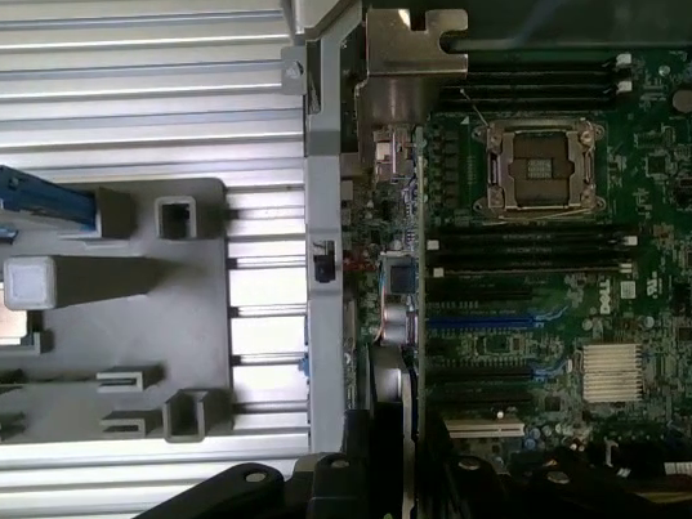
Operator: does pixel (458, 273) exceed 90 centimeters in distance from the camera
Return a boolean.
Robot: False
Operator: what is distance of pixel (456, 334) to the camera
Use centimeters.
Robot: It's roughly 38.8 centimeters from the lens.
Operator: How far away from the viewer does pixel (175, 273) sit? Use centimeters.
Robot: The depth is 40.9 centimeters.
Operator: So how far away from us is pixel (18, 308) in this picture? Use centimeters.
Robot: About 27.3 centimeters.
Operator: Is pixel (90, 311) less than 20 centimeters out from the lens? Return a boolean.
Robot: False
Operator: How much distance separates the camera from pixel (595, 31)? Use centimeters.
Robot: That's 36.2 centimeters.
